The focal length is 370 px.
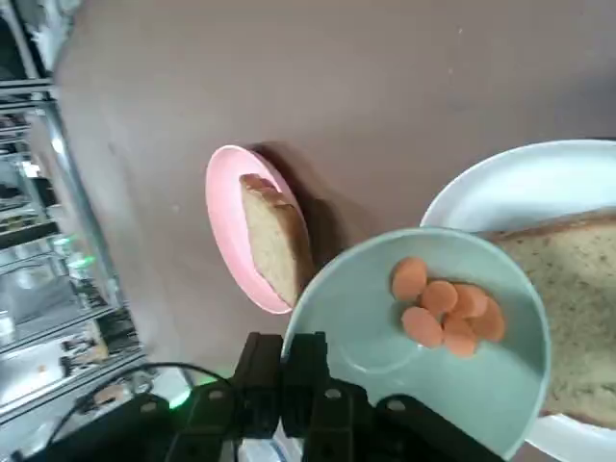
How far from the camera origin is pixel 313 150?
33.1 centimetres

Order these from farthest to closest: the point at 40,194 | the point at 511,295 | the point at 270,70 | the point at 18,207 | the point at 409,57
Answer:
1. the point at 18,207
2. the point at 40,194
3. the point at 270,70
4. the point at 409,57
5. the point at 511,295

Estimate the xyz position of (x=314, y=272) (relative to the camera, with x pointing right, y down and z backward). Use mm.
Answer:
(3, 33, -324)

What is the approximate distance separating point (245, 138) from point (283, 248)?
0.523 feet

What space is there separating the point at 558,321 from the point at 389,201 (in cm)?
13.5

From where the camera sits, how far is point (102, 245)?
1770 millimetres

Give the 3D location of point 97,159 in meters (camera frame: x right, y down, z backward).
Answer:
(-0.657, -0.233, -1.139)

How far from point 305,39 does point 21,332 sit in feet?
12.784

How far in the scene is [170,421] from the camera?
9.8cm

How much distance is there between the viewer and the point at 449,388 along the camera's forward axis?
174 mm

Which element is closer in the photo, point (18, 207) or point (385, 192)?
point (385, 192)

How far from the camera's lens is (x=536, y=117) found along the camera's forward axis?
0.187 meters

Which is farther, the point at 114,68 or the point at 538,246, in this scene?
the point at 114,68

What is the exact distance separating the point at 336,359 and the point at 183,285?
716 millimetres

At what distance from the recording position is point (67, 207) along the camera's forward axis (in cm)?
250.2

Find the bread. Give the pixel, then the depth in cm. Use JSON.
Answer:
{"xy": [568, 298], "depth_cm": 18.1}

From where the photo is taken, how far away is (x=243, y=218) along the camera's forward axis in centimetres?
46.9

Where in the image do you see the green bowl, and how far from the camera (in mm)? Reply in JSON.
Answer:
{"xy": [375, 361], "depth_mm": 184}

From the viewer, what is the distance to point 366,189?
11.67 inches
